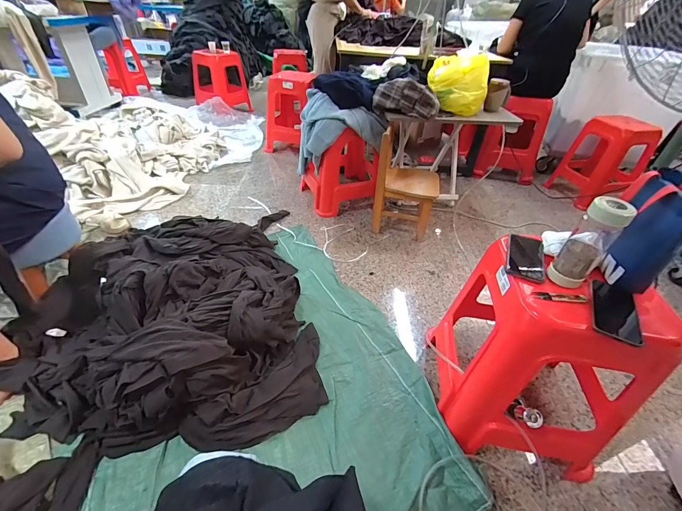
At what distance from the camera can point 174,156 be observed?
189.9 centimetres

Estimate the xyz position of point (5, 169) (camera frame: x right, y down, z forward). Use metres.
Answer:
(-0.889, -0.229, 0.825)

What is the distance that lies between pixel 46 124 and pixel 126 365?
1.454 metres

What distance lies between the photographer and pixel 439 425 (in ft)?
2.830

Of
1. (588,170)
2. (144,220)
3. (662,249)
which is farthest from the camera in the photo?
(588,170)

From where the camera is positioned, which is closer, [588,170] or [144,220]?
[144,220]

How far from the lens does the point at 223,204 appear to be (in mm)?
1701

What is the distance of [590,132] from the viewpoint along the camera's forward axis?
177.0 cm

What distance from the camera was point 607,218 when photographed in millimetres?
554

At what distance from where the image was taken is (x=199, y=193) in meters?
1.758

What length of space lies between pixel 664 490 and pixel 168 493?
3.887ft

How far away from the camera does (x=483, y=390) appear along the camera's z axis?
753mm

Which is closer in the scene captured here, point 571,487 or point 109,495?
point 109,495

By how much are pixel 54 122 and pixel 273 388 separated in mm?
1706

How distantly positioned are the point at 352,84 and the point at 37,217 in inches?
49.51

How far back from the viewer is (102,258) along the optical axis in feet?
3.621

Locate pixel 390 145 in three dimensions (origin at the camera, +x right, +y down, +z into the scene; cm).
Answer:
(21.9, -48.5, 137.9)

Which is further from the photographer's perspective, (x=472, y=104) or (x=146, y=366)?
(x=472, y=104)

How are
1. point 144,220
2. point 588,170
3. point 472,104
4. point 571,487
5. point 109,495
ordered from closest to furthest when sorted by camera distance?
point 109,495 → point 571,487 → point 472,104 → point 144,220 → point 588,170

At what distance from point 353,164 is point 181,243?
1.159 meters

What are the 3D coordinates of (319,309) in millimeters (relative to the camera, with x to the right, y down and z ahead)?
(-84, 207, 1198)

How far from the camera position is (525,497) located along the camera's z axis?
77.7 cm

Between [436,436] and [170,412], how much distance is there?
71.9 cm
